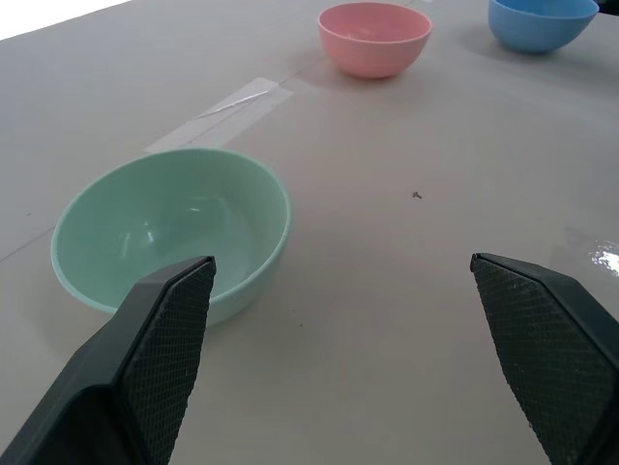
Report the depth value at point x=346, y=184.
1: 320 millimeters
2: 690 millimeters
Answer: 1
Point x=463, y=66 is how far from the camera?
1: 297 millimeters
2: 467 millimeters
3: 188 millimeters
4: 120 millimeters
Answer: 2
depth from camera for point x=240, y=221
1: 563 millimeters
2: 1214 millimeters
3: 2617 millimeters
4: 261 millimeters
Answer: 4
